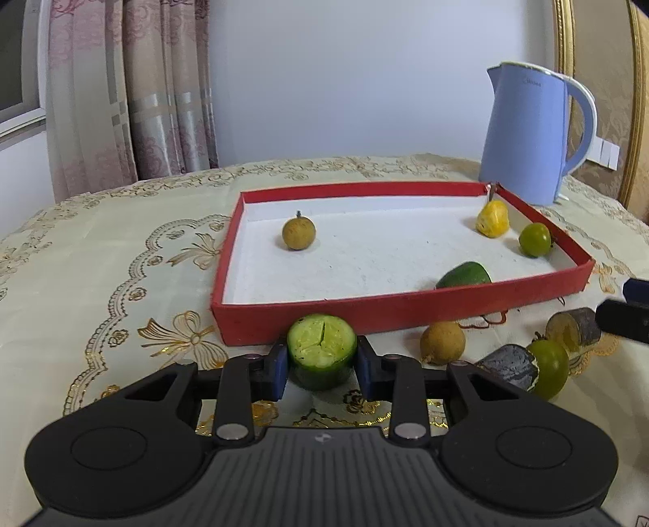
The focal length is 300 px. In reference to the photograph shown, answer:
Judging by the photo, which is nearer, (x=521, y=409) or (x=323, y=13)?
(x=521, y=409)

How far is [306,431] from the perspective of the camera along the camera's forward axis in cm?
6.2

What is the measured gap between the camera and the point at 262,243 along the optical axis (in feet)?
0.931

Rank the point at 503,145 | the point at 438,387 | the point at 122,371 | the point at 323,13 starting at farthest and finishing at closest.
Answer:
the point at 323,13
the point at 503,145
the point at 122,371
the point at 438,387

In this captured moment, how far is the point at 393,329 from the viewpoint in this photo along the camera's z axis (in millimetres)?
189

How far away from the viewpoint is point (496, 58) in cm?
72.9

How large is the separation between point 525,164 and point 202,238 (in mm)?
477

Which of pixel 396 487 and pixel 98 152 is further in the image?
pixel 98 152

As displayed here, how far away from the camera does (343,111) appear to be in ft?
3.369

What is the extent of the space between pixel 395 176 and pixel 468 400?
45.3cm

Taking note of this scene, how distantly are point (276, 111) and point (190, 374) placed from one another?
1188 mm

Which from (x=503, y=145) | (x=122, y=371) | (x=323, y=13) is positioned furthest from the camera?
(x=323, y=13)

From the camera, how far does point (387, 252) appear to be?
0.882 ft

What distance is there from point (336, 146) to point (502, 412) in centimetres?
116.5

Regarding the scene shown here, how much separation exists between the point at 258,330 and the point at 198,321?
5.7cm

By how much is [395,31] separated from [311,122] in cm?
48.8

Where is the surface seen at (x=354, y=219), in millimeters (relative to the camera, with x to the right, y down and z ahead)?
(34, -53, 320)

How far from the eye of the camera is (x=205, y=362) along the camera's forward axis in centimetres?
17.1

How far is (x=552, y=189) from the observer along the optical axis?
1.302ft

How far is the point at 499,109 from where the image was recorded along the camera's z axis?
38.8 centimetres

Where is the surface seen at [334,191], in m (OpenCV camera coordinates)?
(0.013, -0.087, 0.328)

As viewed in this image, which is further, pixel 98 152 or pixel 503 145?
pixel 98 152

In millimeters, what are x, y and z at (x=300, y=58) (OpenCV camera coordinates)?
(-83, -792, 935)
